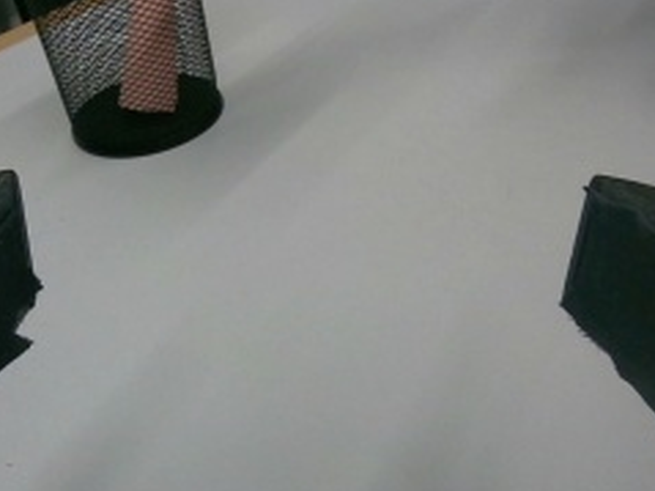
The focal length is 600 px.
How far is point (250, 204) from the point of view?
0.817ft

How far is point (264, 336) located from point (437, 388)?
0.055 metres

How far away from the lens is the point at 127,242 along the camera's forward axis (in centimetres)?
23.5

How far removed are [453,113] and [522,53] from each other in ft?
0.258

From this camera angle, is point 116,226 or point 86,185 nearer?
point 116,226

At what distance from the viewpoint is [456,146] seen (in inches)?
10.73

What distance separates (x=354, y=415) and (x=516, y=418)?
4.3 centimetres

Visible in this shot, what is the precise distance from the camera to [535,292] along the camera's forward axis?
7.94 inches

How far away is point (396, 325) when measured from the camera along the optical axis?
0.638 ft

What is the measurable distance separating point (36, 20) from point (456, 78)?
8.37 inches

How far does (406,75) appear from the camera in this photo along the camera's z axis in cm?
33.2

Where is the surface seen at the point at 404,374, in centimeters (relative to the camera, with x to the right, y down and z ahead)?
(2.2, 3.8, 18.0)

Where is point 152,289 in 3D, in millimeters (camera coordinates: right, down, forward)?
(-64, 16, 213)

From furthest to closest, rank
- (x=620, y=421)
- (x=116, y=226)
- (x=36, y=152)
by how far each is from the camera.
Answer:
(x=36, y=152), (x=116, y=226), (x=620, y=421)

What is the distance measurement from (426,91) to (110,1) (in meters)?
0.163

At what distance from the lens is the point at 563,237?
0.222m

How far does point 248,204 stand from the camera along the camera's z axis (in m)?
0.249

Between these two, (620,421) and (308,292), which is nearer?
(620,421)

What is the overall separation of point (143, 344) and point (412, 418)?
88 mm

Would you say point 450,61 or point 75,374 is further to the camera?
point 450,61

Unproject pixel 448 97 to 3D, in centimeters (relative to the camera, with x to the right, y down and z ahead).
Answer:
(6.1, -7.6, 31.0)

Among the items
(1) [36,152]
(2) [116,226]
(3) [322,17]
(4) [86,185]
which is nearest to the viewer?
(2) [116,226]

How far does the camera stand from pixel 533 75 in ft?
1.049
